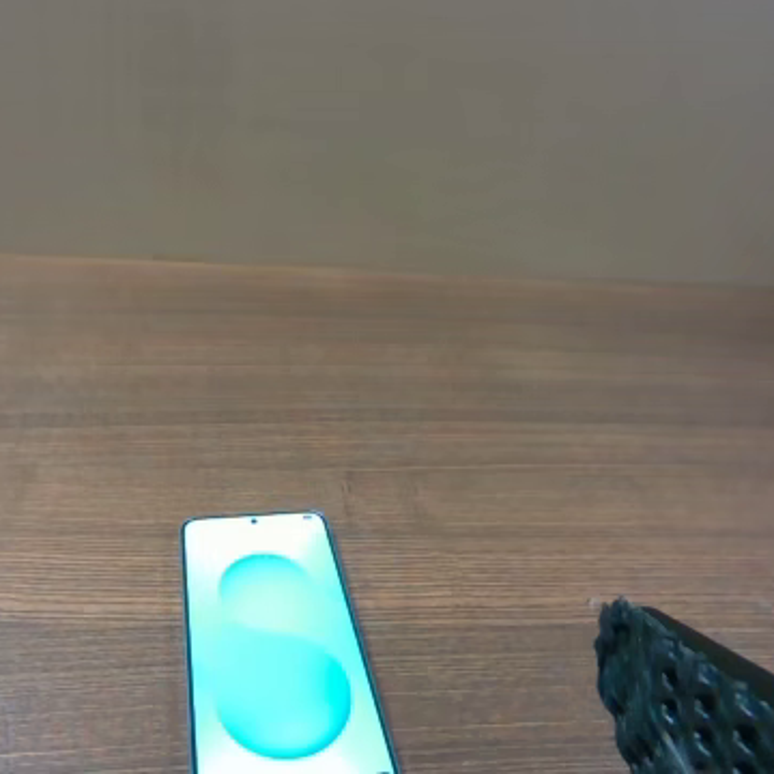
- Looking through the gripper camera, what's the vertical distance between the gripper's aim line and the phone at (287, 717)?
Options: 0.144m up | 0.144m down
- 0.144m down
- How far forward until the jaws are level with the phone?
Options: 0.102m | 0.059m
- 0.102m
